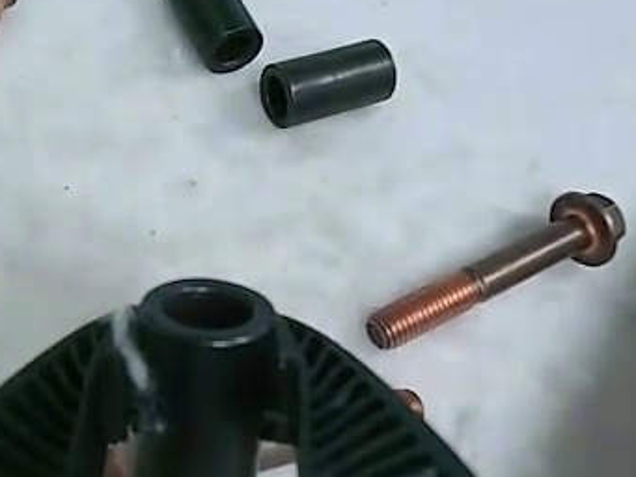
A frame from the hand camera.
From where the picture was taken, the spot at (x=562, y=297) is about 231 mm away.
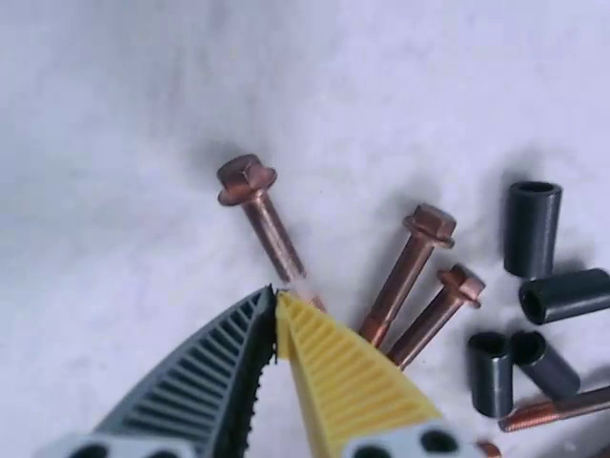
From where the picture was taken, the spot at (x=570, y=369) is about 191 mm away.
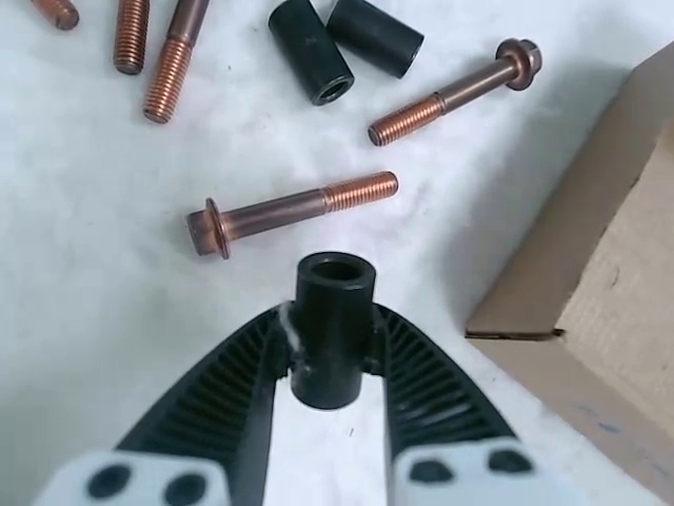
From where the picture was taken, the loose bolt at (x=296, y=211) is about 162 mm away.
